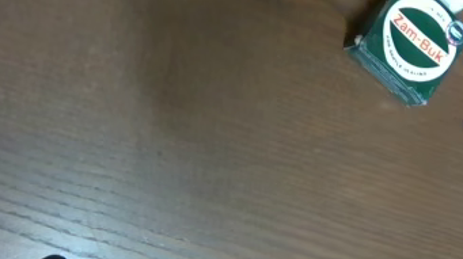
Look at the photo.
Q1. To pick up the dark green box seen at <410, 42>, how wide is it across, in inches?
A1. 2.4 in.

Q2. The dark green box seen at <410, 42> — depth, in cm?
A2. 28.5 cm.

